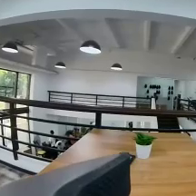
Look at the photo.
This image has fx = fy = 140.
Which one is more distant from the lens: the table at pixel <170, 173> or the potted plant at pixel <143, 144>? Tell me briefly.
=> The potted plant, by depth.
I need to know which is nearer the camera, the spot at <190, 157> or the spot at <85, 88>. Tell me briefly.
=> The spot at <190, 157> is in front.
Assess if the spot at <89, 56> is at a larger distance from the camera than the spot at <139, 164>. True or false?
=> True.
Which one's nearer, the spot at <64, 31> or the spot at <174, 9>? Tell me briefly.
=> The spot at <174, 9> is in front.
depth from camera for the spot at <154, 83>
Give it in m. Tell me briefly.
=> 6.53 m, roughly.
